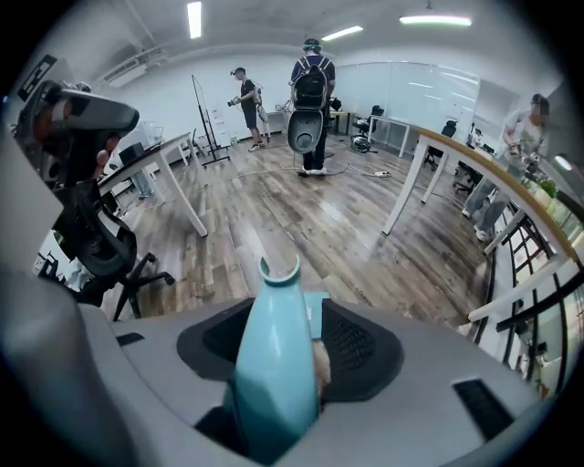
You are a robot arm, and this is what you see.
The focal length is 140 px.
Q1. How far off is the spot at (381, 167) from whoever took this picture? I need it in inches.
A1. Close to 72.9 in.

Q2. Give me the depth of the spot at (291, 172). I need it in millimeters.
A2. I'd estimate 1769 mm.

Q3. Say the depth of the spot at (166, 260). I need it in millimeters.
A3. Close to 912 mm.

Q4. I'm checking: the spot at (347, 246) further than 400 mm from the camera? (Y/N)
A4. Y.

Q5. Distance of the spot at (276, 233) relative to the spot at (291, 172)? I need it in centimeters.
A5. Estimated: 109.5 cm.

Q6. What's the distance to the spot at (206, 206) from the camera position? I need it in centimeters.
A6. Roughly 138.5 cm from the viewpoint.

